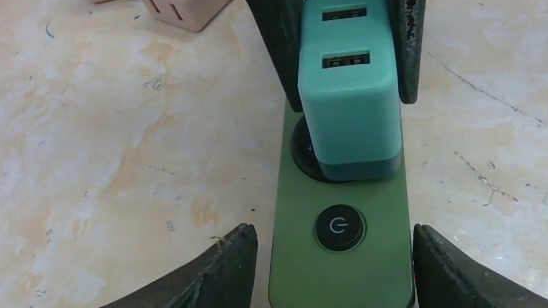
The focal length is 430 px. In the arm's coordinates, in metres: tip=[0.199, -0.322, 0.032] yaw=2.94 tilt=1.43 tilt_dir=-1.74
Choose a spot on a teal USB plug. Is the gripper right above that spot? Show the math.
Teal USB plug: at (348, 57)
Spot straight below the gripper: (333, 236)
Offset right in the image ~ 0.015 m
Offset up in the image ~ 0.025 m
Image right, in the arm's axes = (cos(yaw), sin(yaw)) = (cos(2.94), sin(2.94)) = (-0.980, 0.200)
Image up, in the arm's axes = (-sin(yaw), cos(yaw)) = (-0.200, -0.980)
Move = offset right * image right + offset up * image up = 0.015 * (-0.980, 0.200) + 0.025 * (-0.200, -0.980) = (-0.020, -0.022) m
Goal = tip + move = (0.199, -0.322) + (-0.020, -0.022) = (0.179, -0.344) m
Length of the move = sqrt((-0.020)**2 + (-0.022)**2) = 0.030 m
Lined up (within 0.02 m)? 0.030 >= 0.02, so no
